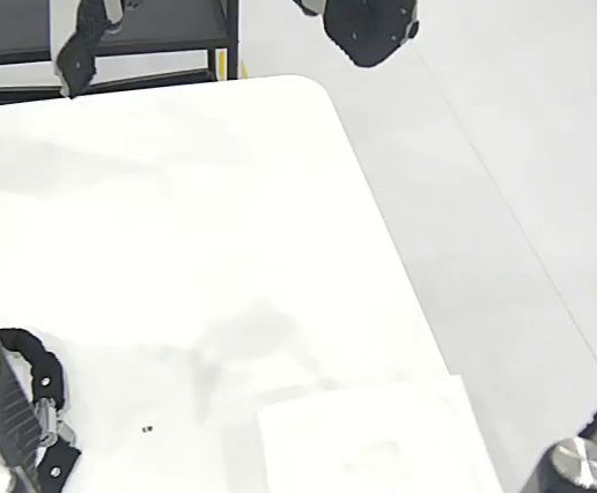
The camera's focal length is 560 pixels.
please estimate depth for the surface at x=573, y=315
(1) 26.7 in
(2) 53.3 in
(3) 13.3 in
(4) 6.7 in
2
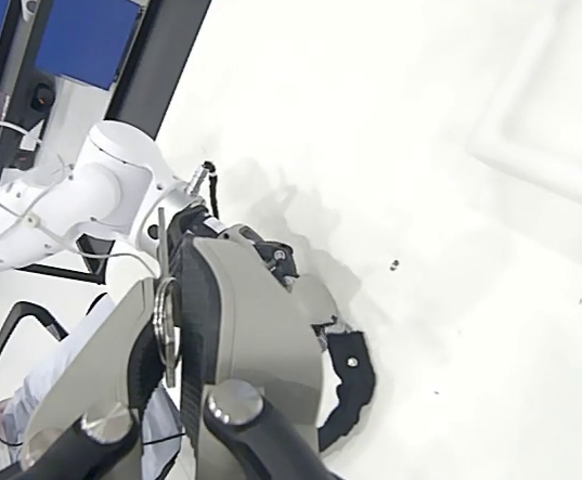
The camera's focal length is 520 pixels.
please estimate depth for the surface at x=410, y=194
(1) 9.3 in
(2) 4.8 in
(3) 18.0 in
3
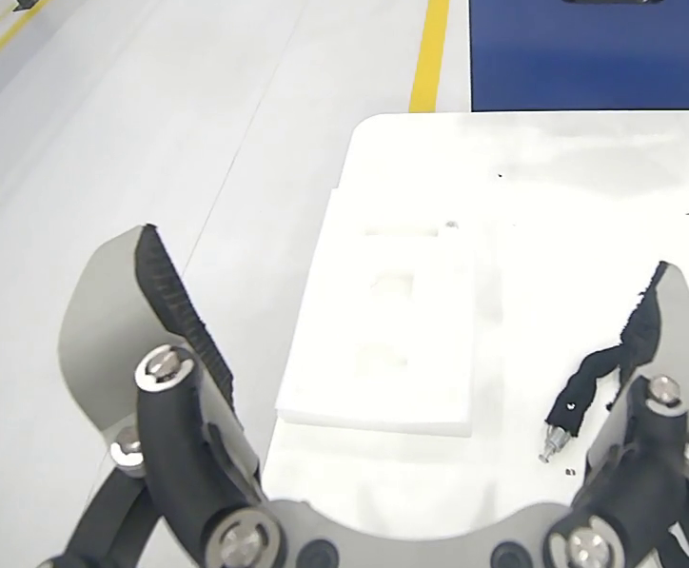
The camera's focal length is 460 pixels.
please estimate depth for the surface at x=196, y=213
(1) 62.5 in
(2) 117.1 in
1
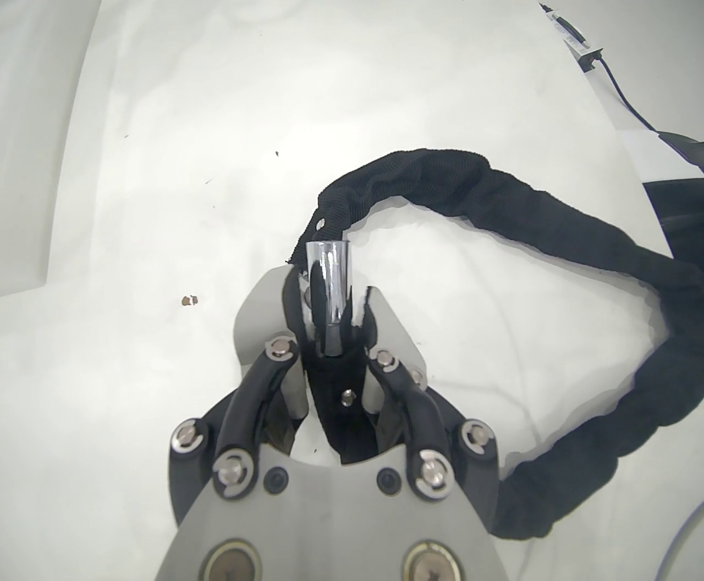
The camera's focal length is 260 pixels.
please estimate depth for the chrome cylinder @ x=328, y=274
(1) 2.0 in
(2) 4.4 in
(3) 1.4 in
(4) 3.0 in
2
